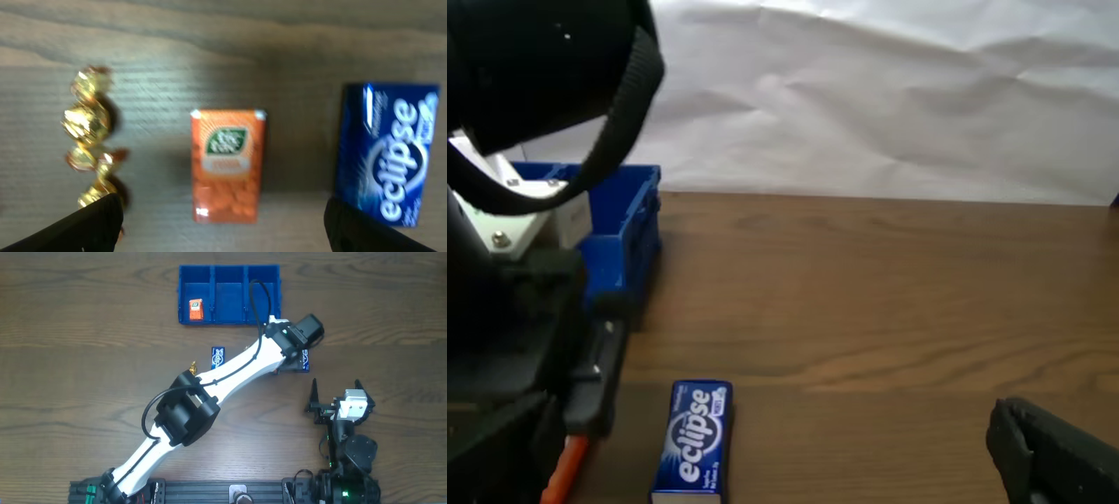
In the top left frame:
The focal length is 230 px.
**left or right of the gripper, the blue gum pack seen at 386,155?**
right

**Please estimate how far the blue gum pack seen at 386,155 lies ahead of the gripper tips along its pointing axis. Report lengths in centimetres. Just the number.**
2.8

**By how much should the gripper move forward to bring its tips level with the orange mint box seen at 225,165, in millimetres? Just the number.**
28

